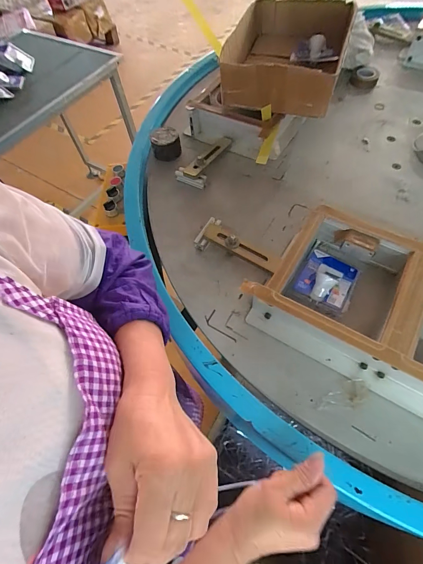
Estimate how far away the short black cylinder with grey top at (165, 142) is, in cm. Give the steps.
Edge pixels: (164, 126), (164, 162)
True size ≈ 7.5 cm
Size in the image = 162 - 126 = 36 px
Focal length ≈ 310 px
Distance = focal length * true size / size in the image = 310 * 7.5 / 36 = 64.6 cm
